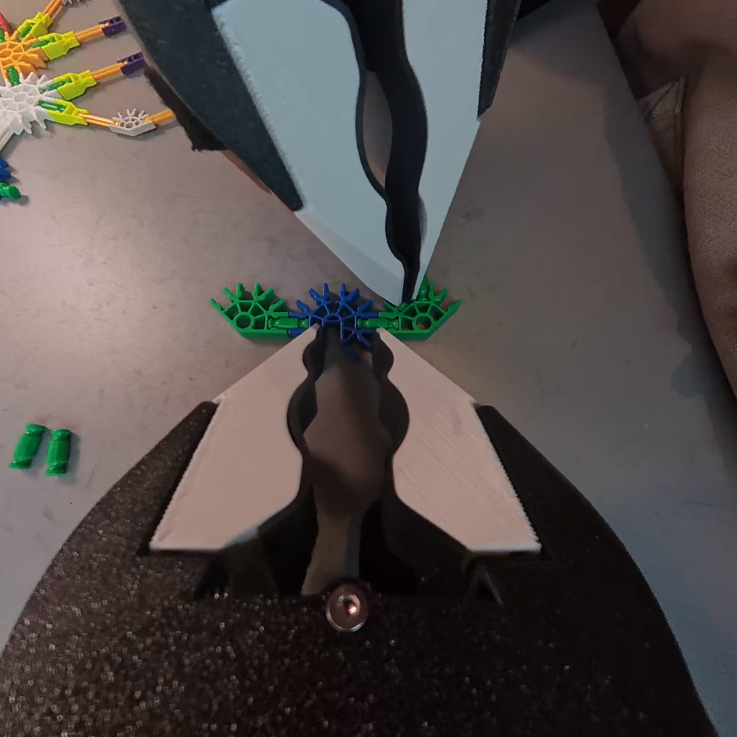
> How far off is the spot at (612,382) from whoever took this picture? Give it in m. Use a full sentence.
In this image, the depth of the spot at (612,382) is roughly 0.156 metres.
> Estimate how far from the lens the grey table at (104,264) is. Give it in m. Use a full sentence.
The grey table at (104,264) has a depth from the camera of 0.170 metres.
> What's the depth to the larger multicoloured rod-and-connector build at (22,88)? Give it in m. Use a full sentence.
In this image, the depth of the larger multicoloured rod-and-connector build at (22,88) is roughly 0.194 metres.
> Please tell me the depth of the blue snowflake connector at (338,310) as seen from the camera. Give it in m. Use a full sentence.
The estimated depth of the blue snowflake connector at (338,310) from the camera is 0.158 metres.
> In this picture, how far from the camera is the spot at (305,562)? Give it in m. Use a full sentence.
The depth of the spot at (305,562) is 0.132 metres.
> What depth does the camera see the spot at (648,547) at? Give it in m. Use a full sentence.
The spot at (648,547) lies at roughly 0.137 metres from the camera.
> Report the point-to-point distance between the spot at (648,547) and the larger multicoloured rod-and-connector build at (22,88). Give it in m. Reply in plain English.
Straight-line distance, the spot at (648,547) to the larger multicoloured rod-and-connector build at (22,88): 0.365 metres.
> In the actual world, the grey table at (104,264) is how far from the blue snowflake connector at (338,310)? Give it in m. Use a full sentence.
The estimated distance from the blue snowflake connector at (338,310) to the grey table at (104,264) is 0.115 metres.
